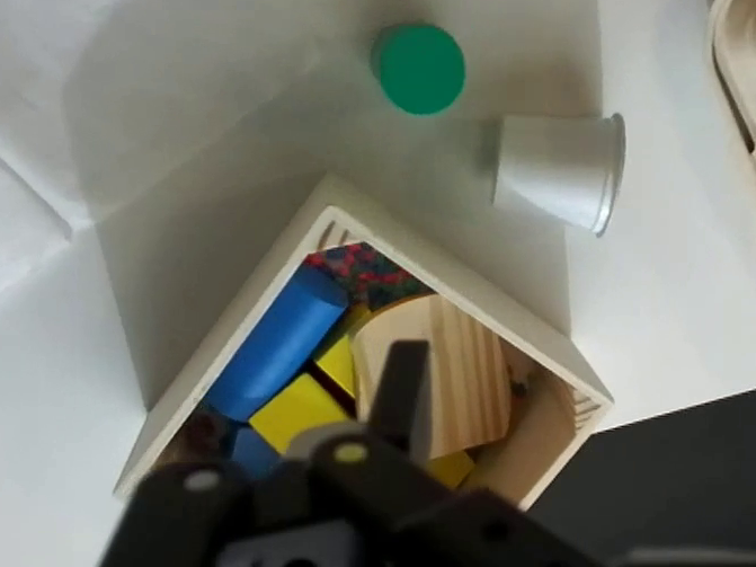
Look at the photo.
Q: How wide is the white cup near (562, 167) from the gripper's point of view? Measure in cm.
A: For the white cup near (562, 167), the width is 4.7 cm.
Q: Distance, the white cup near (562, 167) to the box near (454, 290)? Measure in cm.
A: The vector from the white cup near (562, 167) to the box near (454, 290) has a length of 6.2 cm.
